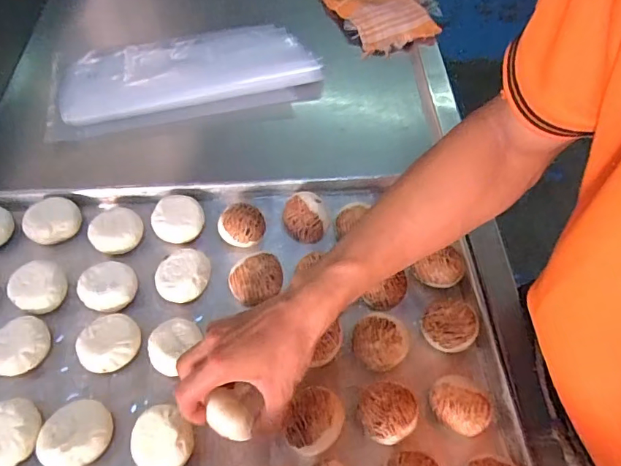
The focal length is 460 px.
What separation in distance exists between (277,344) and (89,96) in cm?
49.6

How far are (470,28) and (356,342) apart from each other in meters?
0.691

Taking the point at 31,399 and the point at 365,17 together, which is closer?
the point at 31,399

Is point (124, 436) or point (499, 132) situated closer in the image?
point (499, 132)

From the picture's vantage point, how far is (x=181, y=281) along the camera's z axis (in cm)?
49.8

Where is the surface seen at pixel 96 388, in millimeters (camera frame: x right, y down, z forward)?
(-214, 155, 472)

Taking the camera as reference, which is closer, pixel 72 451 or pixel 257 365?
pixel 257 365

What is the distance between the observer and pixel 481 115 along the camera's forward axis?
14.89 inches

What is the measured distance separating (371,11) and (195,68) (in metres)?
0.328

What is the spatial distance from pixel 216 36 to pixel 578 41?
62.1 cm

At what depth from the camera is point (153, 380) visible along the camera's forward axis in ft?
1.584

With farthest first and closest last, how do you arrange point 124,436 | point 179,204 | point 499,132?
point 179,204
point 124,436
point 499,132

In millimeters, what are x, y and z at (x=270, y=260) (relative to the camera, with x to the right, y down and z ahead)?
(-43, 29, 508)

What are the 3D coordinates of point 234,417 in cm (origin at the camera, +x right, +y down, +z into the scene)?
(-6.4, 15.5, 40.0)

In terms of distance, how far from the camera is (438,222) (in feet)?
1.268

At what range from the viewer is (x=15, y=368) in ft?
1.498

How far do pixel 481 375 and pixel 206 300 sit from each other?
30.5cm

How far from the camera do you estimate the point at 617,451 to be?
0.323 meters

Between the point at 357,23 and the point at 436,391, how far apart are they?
24.37 inches

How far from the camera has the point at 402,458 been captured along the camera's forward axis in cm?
41.9

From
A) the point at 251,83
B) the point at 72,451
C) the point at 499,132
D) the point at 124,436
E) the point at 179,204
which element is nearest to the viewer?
the point at 499,132

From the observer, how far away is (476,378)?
19.00 inches

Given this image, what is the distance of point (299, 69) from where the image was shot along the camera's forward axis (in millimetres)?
710
